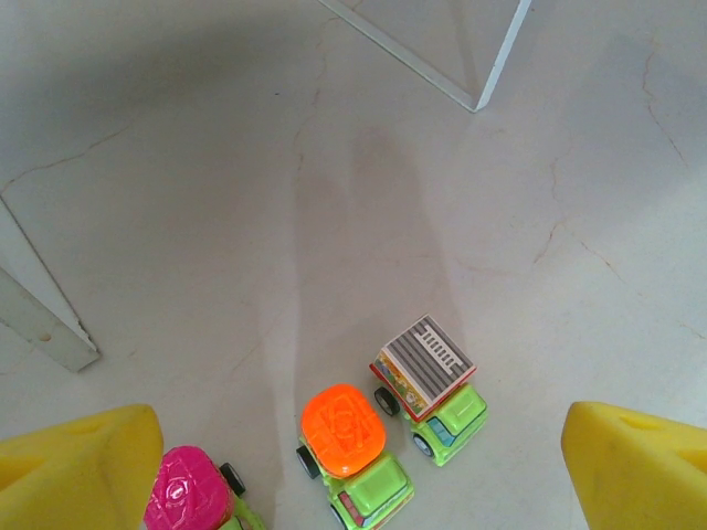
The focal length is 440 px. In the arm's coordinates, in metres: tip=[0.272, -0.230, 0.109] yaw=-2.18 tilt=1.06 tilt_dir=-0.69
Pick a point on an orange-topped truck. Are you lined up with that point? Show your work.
Orange-topped truck: pixel (343, 449)
Going straight down, the gripper lands at: (338, 474)
Offset right in the picture: about 0.001 m
Offset up in the picture: about 0.007 m
Picture right, in the arm's axes = (cos(yaw), sin(yaw)) = (cos(-2.18), sin(-2.18)) = (-0.572, -0.820)
Picture up, in the arm's axes = (-sin(yaw), cos(yaw)) = (0.820, -0.572)
Move = offset right * picture right + offset up * picture up = 0.001 * (-0.572, -0.820) + 0.007 * (0.820, -0.572) = (0.005, -0.005) m
Target = tip + move = (0.272, -0.230) + (0.005, -0.005) = (0.277, -0.235) m
Distance to move = sqrt(0.005^2 + (-0.005)^2) = 0.007 m
Lined up (within 0.02 m)? 0.007 < 0.02, so yes
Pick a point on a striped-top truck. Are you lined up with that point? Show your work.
Striped-top truck: pixel (423, 369)
Going straight down, the gripper lands at: (338, 474)
Offset right in the picture: about 0.031 m
Offset up in the picture: about 0.035 m
Picture right, in the arm's axes = (cos(yaw), sin(yaw)) = (cos(-2.18), sin(-2.18)) = (-0.572, -0.820)
Picture up, in the arm's axes = (-sin(yaw), cos(yaw)) = (0.820, -0.572)
Move = offset right * picture right + offset up * picture up = 0.031 * (-0.572, -0.820) + 0.035 * (0.820, -0.572) = (0.011, -0.045) m
Target = tip + move = (0.272, -0.230) + (0.011, -0.045) = (0.283, -0.275) m
Distance to move = sqrt(0.011^2 + (-0.045)^2) = 0.046 m
Lined up (within 0.02 m)? 0.046 >= 0.02, so no
